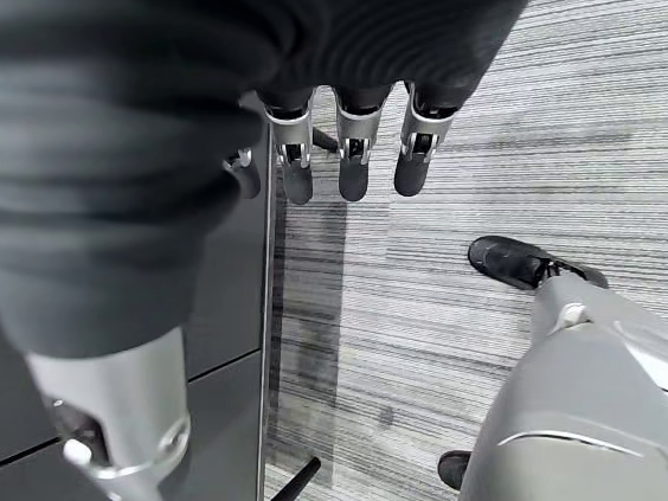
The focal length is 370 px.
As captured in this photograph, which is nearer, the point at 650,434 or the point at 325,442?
the point at 650,434

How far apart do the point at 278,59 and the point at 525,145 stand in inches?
23.57

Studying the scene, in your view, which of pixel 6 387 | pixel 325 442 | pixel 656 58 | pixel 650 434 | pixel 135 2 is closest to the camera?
pixel 135 2

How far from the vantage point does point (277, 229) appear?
80.5cm

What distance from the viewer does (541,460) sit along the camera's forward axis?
4.35 inches

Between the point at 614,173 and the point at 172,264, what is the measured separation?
0.633 meters

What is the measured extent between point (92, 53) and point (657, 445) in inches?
6.79

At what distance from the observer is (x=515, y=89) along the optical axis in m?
0.585

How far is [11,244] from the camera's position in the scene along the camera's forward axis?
2.07 inches

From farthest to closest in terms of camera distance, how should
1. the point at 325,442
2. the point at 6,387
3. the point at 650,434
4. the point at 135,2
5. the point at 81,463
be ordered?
the point at 325,442 > the point at 6,387 > the point at 650,434 > the point at 81,463 > the point at 135,2

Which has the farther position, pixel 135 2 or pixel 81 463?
pixel 81 463

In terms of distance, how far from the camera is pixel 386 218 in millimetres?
687

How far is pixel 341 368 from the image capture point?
740 millimetres

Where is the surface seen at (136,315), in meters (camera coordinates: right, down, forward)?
(-0.035, 0.012, 0.064)

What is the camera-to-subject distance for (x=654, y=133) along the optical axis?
1.682 feet

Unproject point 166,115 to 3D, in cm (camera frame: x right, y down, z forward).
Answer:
(-2.5, -2.0, 5.7)

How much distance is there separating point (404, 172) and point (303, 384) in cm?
70.7

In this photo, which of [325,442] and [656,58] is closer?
[656,58]

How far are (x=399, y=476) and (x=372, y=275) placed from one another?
0.388 metres

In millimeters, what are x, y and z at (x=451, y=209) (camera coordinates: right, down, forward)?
(197, -68, 631)

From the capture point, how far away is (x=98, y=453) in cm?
6.6

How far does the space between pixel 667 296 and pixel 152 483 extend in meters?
0.651

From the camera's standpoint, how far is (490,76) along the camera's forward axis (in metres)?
0.599
